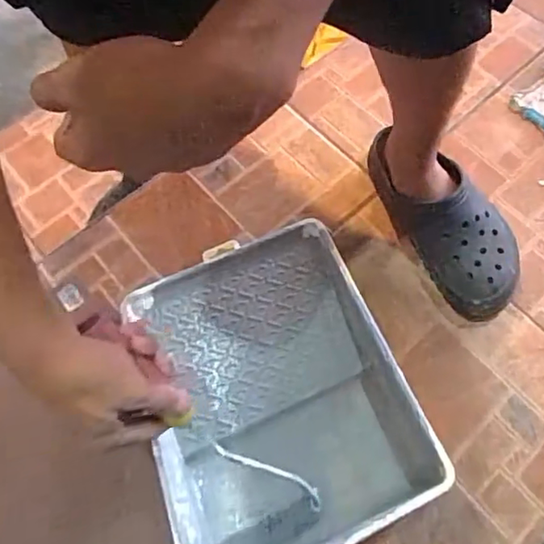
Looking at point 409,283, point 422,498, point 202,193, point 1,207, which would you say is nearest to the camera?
point 1,207

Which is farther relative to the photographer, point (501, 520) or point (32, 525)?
point (32, 525)

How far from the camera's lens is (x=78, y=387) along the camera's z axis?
1.406 feet

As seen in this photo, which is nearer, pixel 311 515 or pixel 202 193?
pixel 311 515

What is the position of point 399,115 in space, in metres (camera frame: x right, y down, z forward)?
(0.151, -0.186, 0.644)

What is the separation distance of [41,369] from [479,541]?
442mm

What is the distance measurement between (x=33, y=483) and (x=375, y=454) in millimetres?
353

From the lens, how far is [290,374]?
66.1 centimetres

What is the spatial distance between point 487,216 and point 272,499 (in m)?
0.38

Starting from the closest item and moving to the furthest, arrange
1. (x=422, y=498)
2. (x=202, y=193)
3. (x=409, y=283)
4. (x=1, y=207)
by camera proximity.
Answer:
1. (x=1, y=207)
2. (x=422, y=498)
3. (x=409, y=283)
4. (x=202, y=193)

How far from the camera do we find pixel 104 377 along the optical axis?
44.2 centimetres

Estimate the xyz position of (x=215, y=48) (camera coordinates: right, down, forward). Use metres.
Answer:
(-0.023, -0.096, 0.245)

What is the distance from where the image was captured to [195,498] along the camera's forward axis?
0.63 metres

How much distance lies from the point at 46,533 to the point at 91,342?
31.3 centimetres

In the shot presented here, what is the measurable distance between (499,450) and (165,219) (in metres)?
0.49

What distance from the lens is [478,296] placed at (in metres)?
0.63

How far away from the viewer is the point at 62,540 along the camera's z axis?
665 mm

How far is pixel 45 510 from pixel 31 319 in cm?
33.3

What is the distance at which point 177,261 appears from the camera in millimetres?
768

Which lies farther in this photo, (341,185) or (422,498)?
(341,185)

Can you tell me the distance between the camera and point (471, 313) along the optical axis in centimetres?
63.7

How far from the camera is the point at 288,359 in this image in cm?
66.4

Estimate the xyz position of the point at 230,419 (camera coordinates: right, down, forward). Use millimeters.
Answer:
(-35, 149, 653)
